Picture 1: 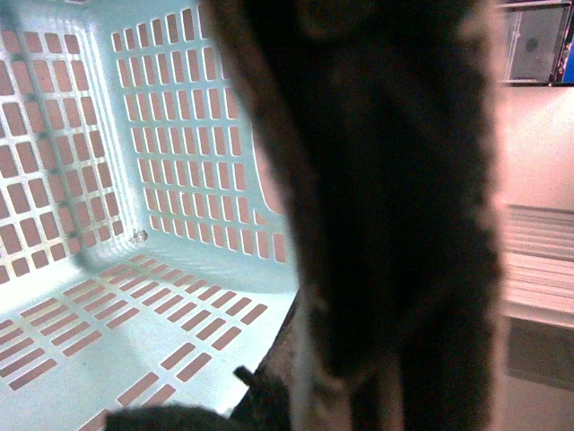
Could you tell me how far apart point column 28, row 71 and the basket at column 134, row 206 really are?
5.1 in
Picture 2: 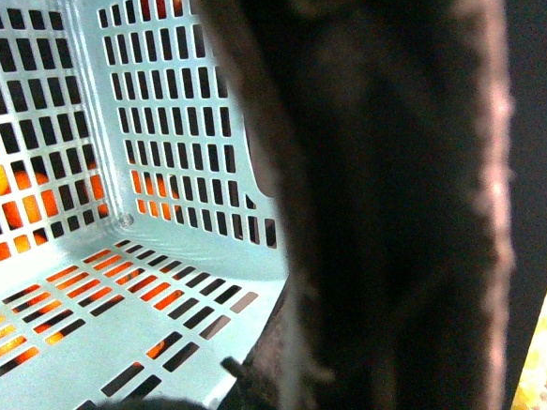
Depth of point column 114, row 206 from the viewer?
13.2 in
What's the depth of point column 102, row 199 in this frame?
13.1 in
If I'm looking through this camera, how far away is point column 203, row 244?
12.5 in
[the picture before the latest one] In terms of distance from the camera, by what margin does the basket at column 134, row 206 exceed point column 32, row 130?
2.8 in
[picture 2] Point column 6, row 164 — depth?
11.2 in
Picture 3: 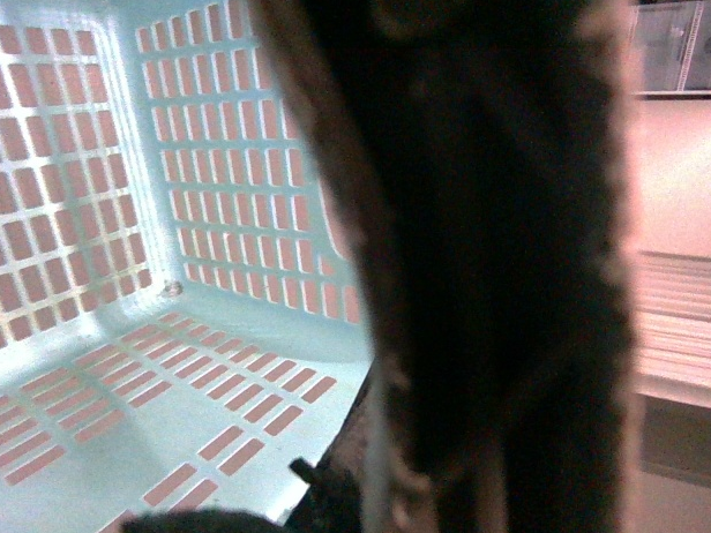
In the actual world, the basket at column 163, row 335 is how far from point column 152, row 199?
3.7 in
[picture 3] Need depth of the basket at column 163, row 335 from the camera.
12.3 in
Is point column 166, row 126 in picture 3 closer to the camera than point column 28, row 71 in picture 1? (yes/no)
no
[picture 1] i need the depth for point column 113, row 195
12.5 in
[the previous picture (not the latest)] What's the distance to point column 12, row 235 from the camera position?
11.6 in
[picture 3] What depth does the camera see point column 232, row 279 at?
12.8 in
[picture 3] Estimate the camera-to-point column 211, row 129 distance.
11.3 in
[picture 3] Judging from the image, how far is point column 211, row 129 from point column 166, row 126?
1.5 in
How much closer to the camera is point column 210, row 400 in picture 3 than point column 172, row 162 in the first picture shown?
1.9 in
